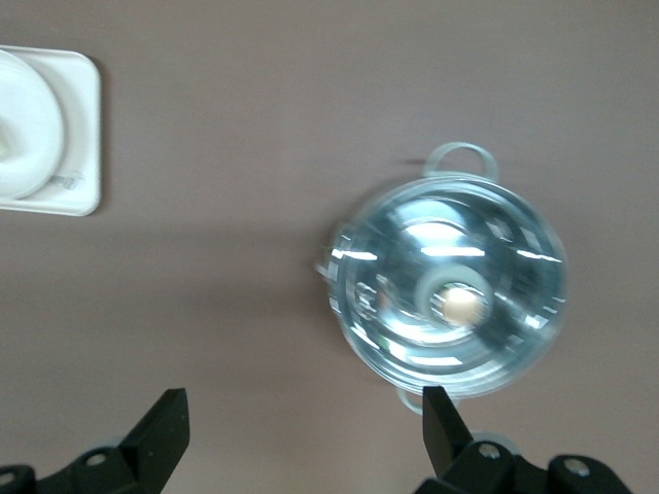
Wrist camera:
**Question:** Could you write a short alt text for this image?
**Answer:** Overhead view from a robot's gripper of a lidded pot on a plain surface.

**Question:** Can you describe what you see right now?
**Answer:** I see a round pot with a shiny, see-through lid and pale blue loop handles on a plain brownish-grey surface, with part of a white square object holding a round white piece at the left edge and my black gripper fingers at the bottom.

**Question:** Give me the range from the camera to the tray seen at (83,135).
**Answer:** 0.547 m

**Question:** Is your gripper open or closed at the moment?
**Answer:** It's open.

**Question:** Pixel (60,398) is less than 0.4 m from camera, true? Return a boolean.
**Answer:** false

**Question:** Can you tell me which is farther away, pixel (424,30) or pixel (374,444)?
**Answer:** pixel (374,444)

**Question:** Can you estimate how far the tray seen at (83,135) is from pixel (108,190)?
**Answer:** 0.081 m

